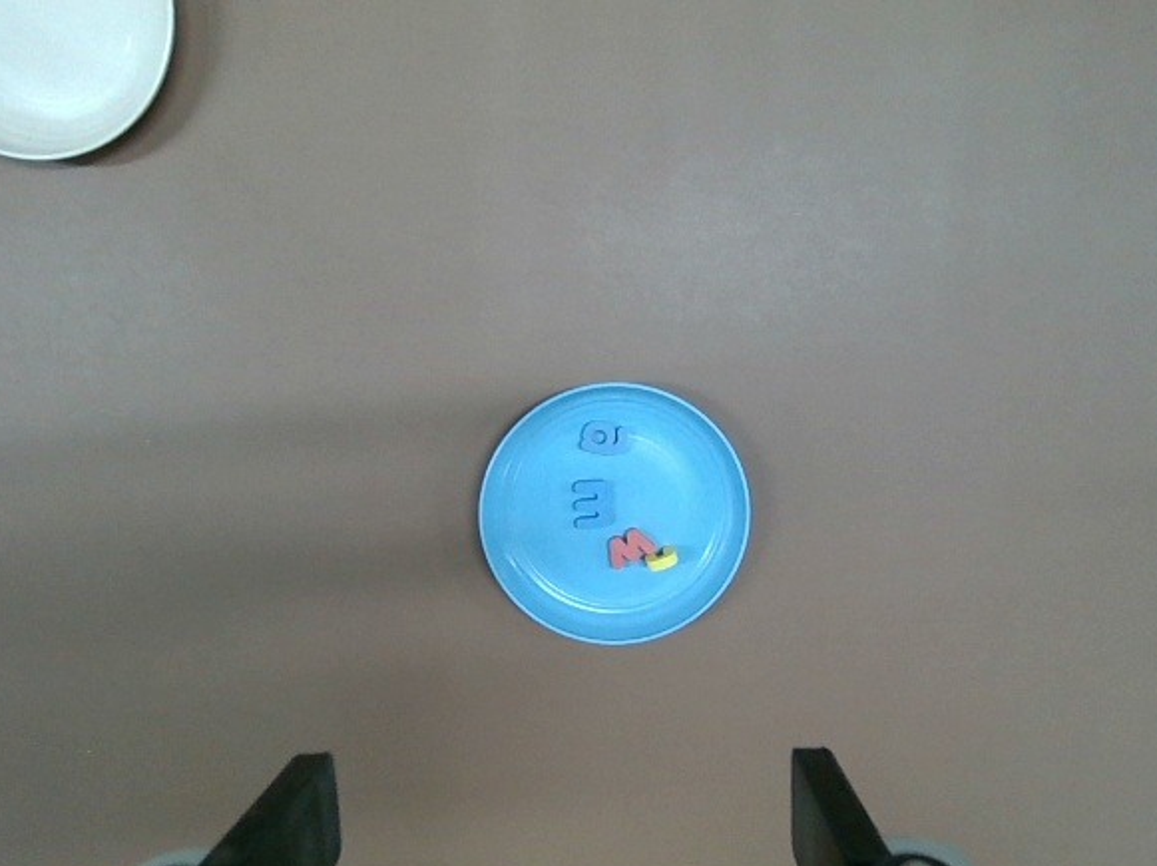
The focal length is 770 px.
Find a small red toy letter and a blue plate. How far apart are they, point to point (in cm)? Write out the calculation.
Small red toy letter: pixel (634, 546), depth ≈ 58.8 cm
Blue plate: pixel (616, 496), depth ≈ 58.1 cm
Difference across the image ≈ 4.0 cm
Depth difference = 58.8 − 58.1 = 0.7 cm
Distance = √(difference across the image² + depth difference²) = √(4.0² + 0.7²) = 4.1 cm
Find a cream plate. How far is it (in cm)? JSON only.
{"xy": [70, 70], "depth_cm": 51.0}
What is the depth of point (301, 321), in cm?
55.3
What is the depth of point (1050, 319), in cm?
56.1
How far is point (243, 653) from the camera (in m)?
0.606
